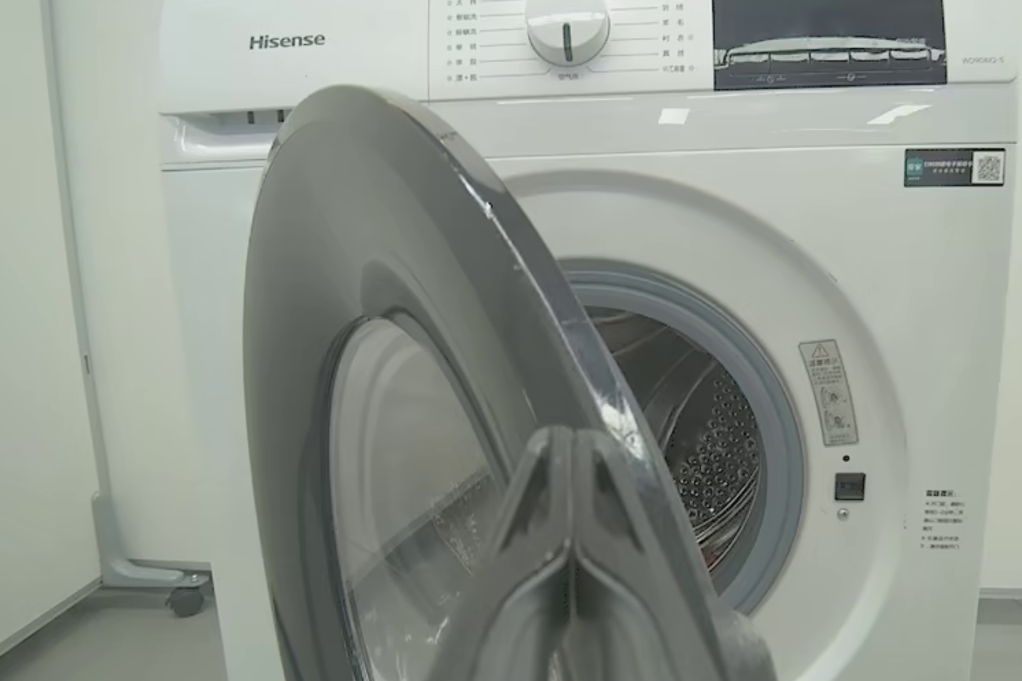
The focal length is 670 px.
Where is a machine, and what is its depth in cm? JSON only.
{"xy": [730, 111], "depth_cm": 42.6}
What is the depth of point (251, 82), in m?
0.461
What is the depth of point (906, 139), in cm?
42.0
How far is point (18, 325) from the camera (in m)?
1.025
